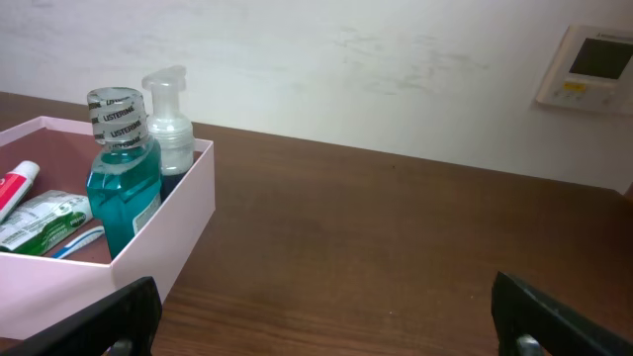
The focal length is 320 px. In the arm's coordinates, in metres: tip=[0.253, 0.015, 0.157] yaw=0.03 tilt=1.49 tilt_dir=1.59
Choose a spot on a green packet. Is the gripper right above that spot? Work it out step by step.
Green packet: pixel (46, 218)
Going straight down, the gripper lands: below the picture
Error right in the picture ≈ -0.240 m
Error up in the picture ≈ 0.176 m
Picture right, in the arm's axes = (cos(yaw), sin(yaw)) = (cos(0.03), sin(0.03)) = (1.000, 0.030)
Picture up, in the arm's axes = (-sin(yaw), cos(yaw)) = (-0.030, 1.000)
Move = error right · picture right + error up · picture up = -0.240 · (1.000, 0.030) + 0.176 · (-0.030, 1.000) = (-0.245, 0.169) m
Target = tip + move = (0.253, 0.015) + (-0.245, 0.169) = (0.008, 0.184) m
Distance to move = √((-0.245)² + 0.169²) = 0.298 m
Lined up (within 0.02 m)? 0.298 ≥ 0.02, so no
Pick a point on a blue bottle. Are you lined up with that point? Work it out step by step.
Blue bottle: pixel (124, 177)
Going straight down, the gripper lands: below the picture
Error right in the picture ≈ -0.120 m
Error up in the picture ≈ 0.115 m
Picture right, in the arm's axes = (cos(yaw), sin(yaw)) = (cos(0.03), sin(0.03)) = (1.000, 0.030)
Picture up, in the arm's axes = (-sin(yaw), cos(yaw)) = (-0.030, 1.000)
Move = error right · picture right + error up · picture up = -0.120 · (1.000, 0.030) + 0.115 · (-0.030, 1.000) = (-0.123, 0.111) m
Target = tip + move = (0.253, 0.015) + (-0.123, 0.111) = (0.130, 0.126) m
Distance to move = √((-0.123)² + 0.111²) = 0.166 m
Lined up (within 0.02 m)? 0.166 ≥ 0.02, so no
